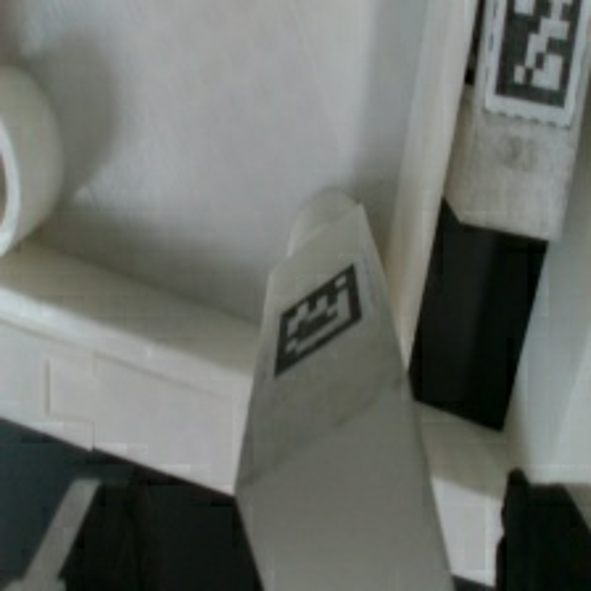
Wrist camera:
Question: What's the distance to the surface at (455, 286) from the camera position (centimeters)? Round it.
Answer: 16 cm

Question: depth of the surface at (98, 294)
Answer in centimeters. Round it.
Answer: 15 cm

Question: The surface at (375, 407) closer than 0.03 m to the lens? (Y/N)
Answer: N

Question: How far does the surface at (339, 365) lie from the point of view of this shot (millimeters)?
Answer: 76 mm

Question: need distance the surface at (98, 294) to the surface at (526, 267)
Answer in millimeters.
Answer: 155 mm

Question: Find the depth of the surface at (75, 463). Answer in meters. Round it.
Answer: 0.18 m

